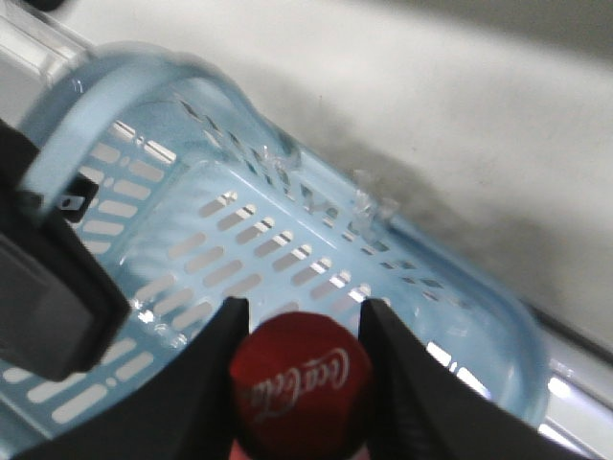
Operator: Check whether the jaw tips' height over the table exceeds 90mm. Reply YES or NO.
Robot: YES
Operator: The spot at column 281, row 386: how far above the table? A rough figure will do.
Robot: 185mm
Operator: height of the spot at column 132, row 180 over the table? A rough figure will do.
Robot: 35mm
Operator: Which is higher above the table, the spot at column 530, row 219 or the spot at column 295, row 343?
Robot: The spot at column 295, row 343
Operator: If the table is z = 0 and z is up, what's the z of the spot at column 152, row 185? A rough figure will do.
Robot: 20mm
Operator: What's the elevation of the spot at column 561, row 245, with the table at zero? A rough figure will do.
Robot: 0mm
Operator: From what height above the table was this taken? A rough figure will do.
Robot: 269mm
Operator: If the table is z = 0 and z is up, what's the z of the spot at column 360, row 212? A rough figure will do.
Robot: 71mm
